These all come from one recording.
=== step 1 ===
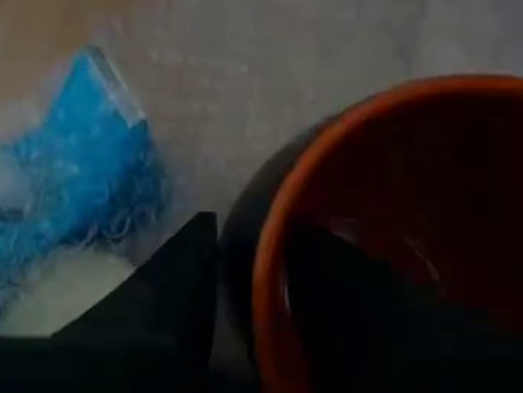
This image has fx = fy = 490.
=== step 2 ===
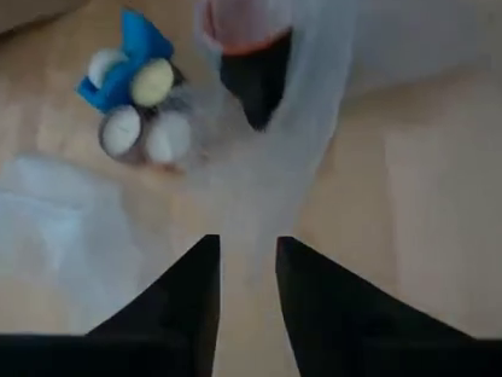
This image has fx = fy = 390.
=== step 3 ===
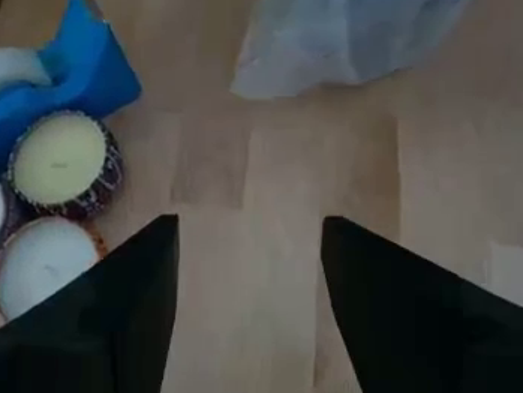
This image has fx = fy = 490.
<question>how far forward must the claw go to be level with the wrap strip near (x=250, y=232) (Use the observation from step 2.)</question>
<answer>About 24.4 centimeters, forward only.</answer>
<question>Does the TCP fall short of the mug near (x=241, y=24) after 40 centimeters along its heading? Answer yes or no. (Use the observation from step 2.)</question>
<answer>no</answer>
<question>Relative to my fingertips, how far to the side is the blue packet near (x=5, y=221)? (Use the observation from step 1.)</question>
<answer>Best guess: 7.5 centimeters to the left.</answer>
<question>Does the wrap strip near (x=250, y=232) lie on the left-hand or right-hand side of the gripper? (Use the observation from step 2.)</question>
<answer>That's right.</answer>
